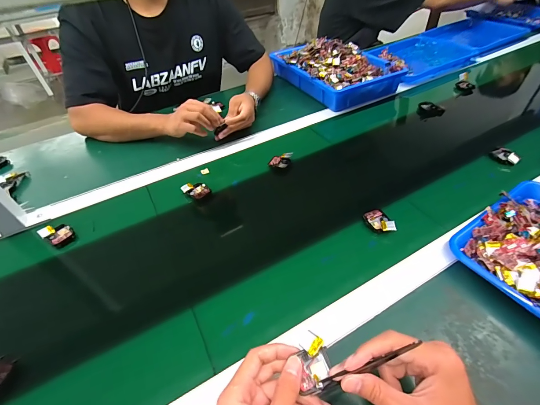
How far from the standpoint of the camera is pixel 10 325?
502 millimetres

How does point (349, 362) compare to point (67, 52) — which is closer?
point (349, 362)

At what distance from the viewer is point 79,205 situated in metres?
0.57

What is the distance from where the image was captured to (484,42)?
3.771 feet

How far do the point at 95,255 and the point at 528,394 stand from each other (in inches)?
32.63

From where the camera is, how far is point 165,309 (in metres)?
0.85

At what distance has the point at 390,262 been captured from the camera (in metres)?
0.43

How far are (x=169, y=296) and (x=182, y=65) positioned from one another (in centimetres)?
67.2

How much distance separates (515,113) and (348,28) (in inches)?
40.10

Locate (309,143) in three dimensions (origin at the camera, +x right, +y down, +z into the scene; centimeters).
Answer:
(9.5, -14.0, 67.5)

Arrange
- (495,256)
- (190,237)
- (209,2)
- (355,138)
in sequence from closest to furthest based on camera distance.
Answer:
(495,256), (209,2), (190,237), (355,138)

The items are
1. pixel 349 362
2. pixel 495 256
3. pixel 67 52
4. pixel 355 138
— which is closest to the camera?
pixel 349 362

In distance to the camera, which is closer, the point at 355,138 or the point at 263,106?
the point at 263,106

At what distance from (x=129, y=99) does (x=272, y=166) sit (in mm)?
455

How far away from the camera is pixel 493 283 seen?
37.0 cm

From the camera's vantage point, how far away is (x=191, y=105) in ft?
2.01

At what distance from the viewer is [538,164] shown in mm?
563

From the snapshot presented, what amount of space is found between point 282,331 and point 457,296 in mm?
242

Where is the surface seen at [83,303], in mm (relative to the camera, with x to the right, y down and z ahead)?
(-435, 236, 661)

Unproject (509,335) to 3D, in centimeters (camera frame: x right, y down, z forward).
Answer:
(29.3, 16.3, 34.7)

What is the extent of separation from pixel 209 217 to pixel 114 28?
0.60 m

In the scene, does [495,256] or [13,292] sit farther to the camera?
[13,292]

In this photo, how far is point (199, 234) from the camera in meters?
0.95
